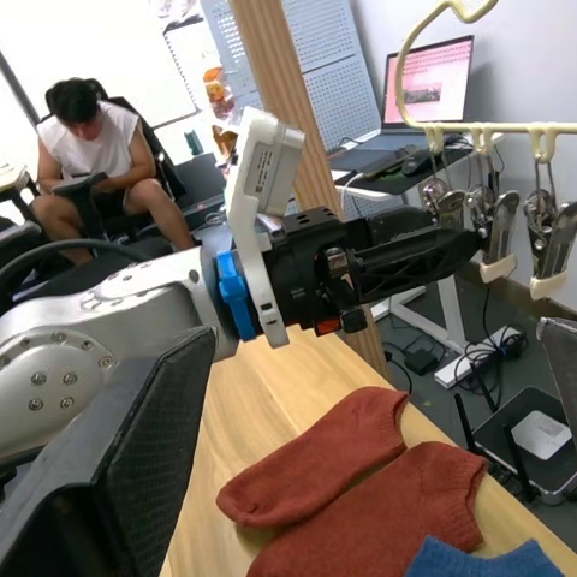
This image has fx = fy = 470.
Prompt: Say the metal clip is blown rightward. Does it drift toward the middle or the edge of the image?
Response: the edge

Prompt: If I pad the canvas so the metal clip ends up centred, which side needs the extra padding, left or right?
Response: right

